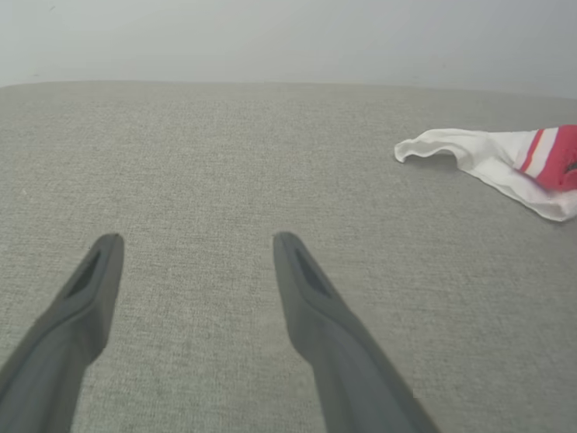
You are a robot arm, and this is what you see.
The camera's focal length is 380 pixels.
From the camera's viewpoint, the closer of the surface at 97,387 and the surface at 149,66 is the surface at 97,387.
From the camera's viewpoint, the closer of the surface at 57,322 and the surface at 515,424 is the surface at 57,322.
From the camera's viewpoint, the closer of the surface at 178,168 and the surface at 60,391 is the surface at 60,391.
